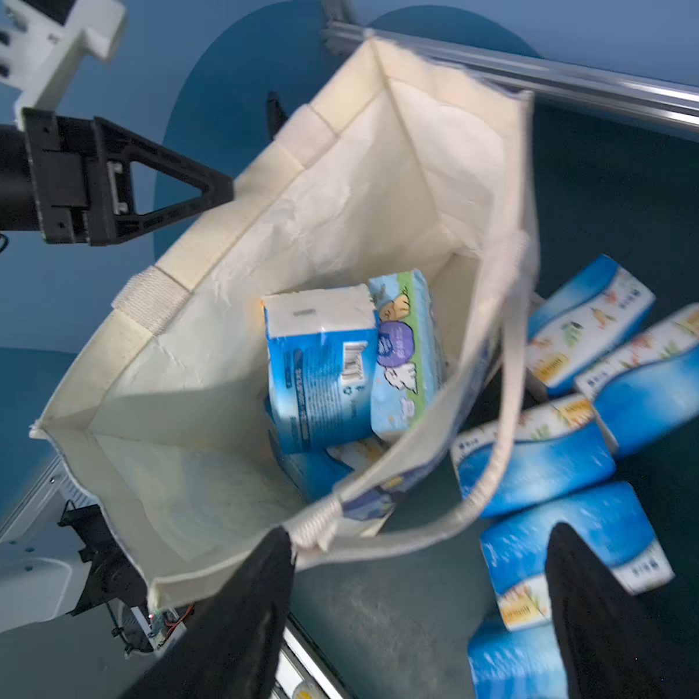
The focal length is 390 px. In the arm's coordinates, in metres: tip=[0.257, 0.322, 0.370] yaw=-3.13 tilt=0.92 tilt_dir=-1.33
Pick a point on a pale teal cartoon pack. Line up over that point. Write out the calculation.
Pale teal cartoon pack: pixel (405, 356)
Spot straight below the gripper: (498, 538)
Error right in the picture ≈ -0.061 m
Error up in the picture ≈ 0.130 m
Picture right, in the arm's axes = (cos(yaw), sin(yaw)) = (cos(-3.13), sin(-3.13)) = (-1.000, -0.012)
Picture up, in the arm's axes = (-sin(yaw), cos(yaw)) = (0.012, -1.000)
Move = error right * picture right + error up * picture up = -0.061 * (-1.000, -0.012) + 0.130 * (0.012, -1.000) = (0.063, -0.129) m
Target = tip + move = (0.257, 0.322) + (0.063, -0.129) = (0.320, 0.193) m
Length of the move = sqrt(0.063^2 + (-0.129)^2) = 0.144 m
Lined up already (within 0.02 m)? 0.144 >= 0.02, so no
